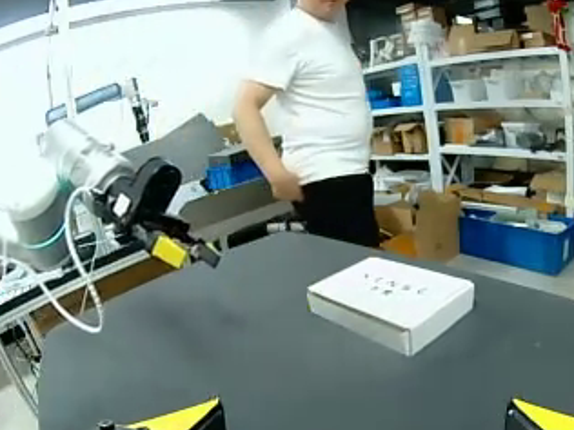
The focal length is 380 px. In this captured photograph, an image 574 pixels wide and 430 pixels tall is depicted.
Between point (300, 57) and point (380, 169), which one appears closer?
point (300, 57)

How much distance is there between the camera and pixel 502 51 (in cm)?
219.9

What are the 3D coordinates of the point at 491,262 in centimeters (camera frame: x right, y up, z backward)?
(132.2, -28.3, -222.9)

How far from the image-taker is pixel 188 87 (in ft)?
11.53

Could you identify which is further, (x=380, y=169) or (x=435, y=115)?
(x=380, y=169)

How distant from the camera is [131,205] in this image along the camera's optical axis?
488 mm

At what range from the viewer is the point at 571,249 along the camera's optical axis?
1.91 metres

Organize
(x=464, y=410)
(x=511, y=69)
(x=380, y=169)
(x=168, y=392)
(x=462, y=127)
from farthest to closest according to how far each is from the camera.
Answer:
(x=380, y=169)
(x=462, y=127)
(x=511, y=69)
(x=168, y=392)
(x=464, y=410)

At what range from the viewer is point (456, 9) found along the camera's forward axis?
11.246 ft

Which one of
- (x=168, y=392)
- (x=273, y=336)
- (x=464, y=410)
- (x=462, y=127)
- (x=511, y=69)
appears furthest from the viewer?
(x=462, y=127)

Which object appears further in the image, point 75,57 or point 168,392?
point 75,57

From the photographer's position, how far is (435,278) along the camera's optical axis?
0.51 m

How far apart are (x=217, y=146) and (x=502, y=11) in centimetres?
252.5

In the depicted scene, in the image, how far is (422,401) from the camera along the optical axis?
0.33m

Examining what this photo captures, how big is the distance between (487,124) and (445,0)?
2373 mm

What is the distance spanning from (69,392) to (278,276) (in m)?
0.44

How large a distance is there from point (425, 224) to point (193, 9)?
3082mm

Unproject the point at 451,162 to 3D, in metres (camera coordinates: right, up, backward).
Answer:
(1.386, 0.489, -3.072)

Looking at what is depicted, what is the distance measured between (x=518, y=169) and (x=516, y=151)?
75.1 centimetres

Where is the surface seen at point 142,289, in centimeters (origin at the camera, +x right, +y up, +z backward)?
(-34.6, -16.0, -85.0)

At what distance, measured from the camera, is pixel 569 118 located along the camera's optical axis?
74.24 inches

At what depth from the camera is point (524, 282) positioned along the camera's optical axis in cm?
186.7

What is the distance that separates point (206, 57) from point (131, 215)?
3.53m
